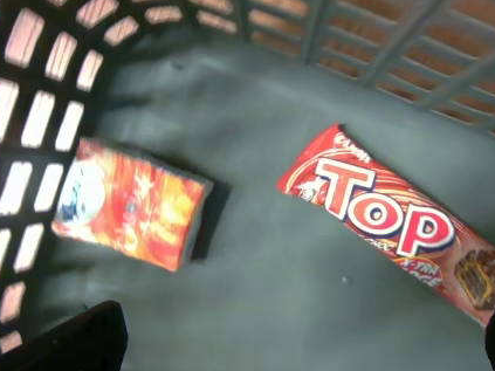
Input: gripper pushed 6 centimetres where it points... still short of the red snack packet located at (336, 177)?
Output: yes
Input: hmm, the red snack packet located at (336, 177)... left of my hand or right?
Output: right
